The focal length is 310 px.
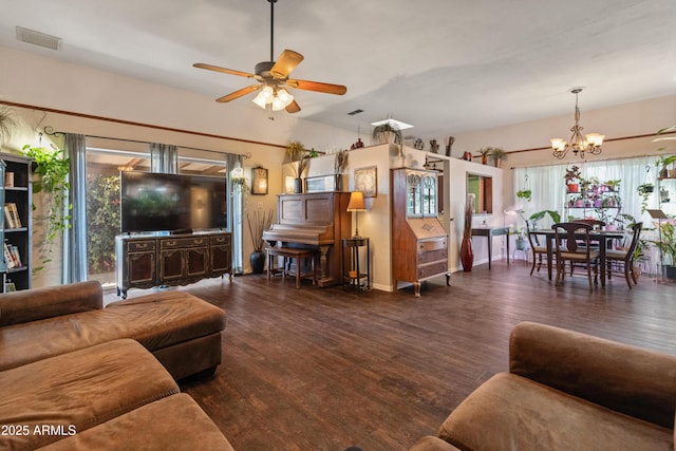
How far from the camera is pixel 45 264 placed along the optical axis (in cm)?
414

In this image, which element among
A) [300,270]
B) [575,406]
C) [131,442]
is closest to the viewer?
[131,442]

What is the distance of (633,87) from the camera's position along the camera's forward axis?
5.18 meters

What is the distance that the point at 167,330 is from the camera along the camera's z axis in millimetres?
2023

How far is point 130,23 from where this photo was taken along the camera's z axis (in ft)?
10.9

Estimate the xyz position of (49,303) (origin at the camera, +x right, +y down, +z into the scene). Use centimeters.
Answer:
(-201, 54, 215)

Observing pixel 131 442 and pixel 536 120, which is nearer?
pixel 131 442

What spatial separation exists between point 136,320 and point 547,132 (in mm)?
8158

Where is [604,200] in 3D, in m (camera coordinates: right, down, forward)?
(5.39, -0.51, 6.24)

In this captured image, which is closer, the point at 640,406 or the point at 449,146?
the point at 640,406

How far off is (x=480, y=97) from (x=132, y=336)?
20.0 ft

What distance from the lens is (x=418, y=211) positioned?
4770mm

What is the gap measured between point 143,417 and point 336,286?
3.97 meters

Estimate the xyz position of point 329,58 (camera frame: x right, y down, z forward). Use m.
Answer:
(-0.12, -2.18, 4.04)

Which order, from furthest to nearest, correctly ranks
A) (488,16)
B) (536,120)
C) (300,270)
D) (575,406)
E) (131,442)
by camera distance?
(536,120) > (300,270) > (488,16) > (575,406) > (131,442)

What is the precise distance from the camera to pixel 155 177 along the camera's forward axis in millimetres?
4738

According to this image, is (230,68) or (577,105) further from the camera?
(577,105)

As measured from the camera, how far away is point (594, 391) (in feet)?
3.95

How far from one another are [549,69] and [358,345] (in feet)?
15.4

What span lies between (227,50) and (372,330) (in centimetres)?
376

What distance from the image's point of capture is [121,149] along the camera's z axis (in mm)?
4742

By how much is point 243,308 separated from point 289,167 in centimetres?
343

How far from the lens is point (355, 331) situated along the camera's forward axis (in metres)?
3.13
